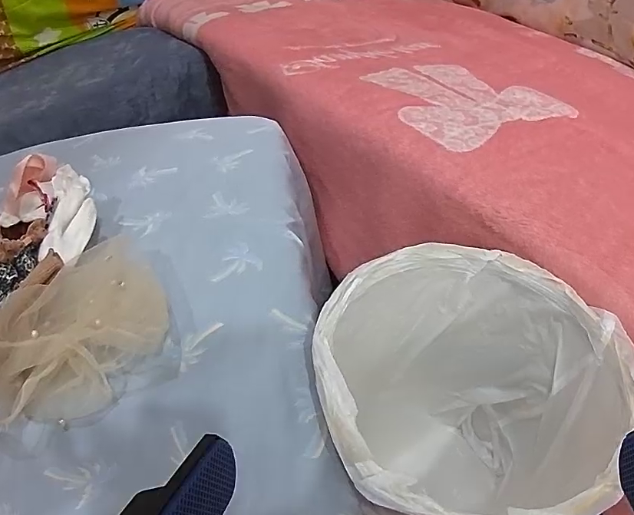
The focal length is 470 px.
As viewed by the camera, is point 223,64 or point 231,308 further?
point 223,64

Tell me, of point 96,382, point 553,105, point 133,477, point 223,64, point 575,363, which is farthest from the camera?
point 223,64

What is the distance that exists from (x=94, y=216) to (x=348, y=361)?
0.269m

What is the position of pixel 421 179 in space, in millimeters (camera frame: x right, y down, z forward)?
(105, -81, 474)

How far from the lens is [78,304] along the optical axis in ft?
1.062

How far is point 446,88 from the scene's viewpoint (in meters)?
0.604

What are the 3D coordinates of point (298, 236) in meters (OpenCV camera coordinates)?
(-0.017, -0.020, 0.452)

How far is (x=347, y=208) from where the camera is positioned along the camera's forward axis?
58.5 cm

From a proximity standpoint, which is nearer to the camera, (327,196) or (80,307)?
(80,307)

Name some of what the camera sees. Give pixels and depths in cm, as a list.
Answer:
- white-lined trash bin (473,377): 47.1 cm
- sofa (581,162): 48.2 cm

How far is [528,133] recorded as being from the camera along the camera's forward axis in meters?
0.525

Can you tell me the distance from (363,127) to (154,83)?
511mm

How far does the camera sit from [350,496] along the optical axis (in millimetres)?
262

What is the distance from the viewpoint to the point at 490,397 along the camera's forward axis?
470 mm

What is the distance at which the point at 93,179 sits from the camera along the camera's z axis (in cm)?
52.0

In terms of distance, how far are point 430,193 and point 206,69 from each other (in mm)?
614

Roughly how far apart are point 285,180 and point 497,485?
41.7 cm

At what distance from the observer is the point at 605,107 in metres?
0.611
